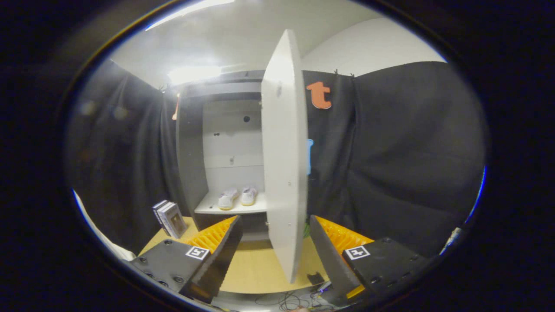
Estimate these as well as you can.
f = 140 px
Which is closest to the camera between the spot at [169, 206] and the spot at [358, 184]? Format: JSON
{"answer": "spot at [169, 206]"}
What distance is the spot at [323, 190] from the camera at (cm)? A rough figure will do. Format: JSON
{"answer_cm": 114}
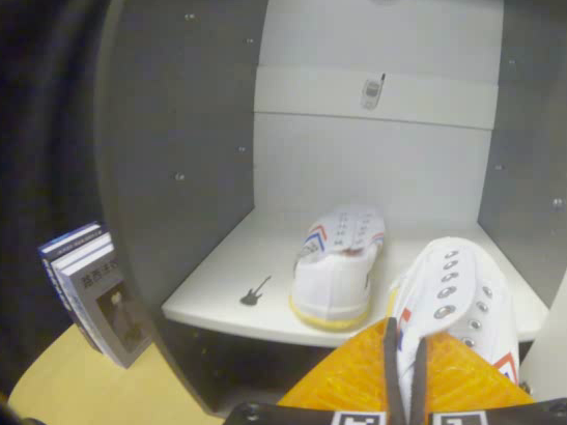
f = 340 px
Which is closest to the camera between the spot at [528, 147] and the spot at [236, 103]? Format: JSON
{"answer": "spot at [528, 147]"}
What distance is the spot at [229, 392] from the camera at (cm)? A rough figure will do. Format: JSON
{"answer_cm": 39}
